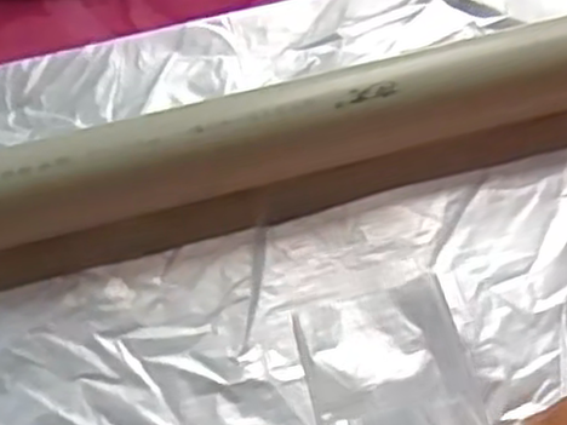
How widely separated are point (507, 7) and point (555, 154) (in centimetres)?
7.6

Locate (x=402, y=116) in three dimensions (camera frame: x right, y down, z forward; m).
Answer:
(0.049, -0.038, 0.362)

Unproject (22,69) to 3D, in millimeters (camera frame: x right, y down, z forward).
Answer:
(-118, -64, 424)

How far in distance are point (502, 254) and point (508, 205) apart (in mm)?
24

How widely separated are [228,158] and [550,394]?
155 millimetres

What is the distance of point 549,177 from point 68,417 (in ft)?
0.716

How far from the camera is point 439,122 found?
36.7 cm

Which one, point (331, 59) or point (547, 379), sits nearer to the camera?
point (547, 379)

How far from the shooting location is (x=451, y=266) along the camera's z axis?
35.6 centimetres

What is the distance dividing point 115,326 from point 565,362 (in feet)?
0.584

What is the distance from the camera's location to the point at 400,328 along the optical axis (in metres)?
0.346

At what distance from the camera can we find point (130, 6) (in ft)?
1.452

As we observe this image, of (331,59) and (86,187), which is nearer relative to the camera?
(86,187)

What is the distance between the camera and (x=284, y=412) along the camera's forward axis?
338 millimetres

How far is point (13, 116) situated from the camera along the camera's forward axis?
0.414 metres

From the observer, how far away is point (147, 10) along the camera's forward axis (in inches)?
17.31

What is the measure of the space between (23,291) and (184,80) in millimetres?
118

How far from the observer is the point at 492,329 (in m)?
0.343

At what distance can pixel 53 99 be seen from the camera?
0.417 m

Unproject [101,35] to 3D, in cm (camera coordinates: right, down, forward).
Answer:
(-8.5, -8.2, 43.5)
